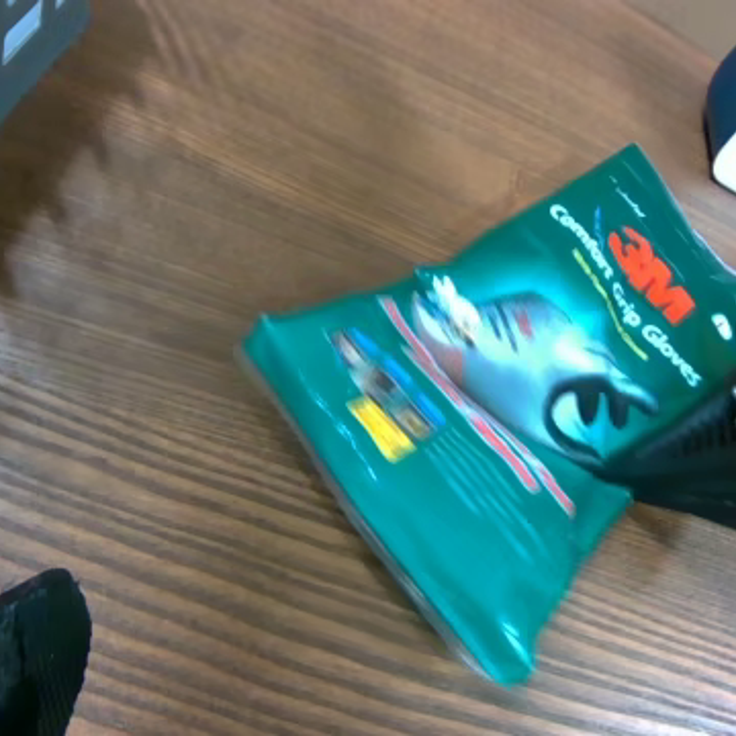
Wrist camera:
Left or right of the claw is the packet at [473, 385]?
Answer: right
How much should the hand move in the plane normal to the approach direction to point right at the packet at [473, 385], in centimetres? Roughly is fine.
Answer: right: 2 cm, down: 5 cm
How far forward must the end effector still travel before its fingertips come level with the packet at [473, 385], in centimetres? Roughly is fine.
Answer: 16 cm
